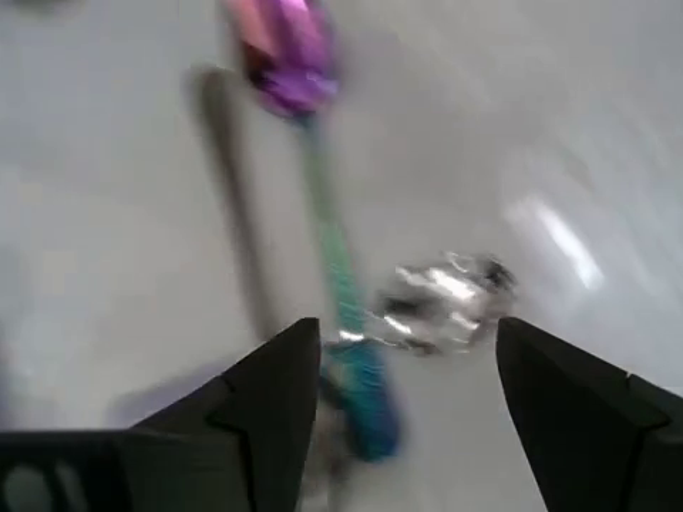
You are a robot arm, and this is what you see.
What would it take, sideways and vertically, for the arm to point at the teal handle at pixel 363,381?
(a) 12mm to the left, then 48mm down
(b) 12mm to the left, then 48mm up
(a) 12mm to the left, then 48mm down

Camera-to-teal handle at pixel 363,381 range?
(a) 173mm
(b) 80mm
(a) 173mm

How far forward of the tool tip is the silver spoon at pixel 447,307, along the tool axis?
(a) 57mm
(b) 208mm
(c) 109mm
(a) 57mm

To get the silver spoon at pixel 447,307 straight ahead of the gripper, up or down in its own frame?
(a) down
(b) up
(a) down

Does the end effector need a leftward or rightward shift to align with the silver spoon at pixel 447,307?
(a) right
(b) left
(a) right

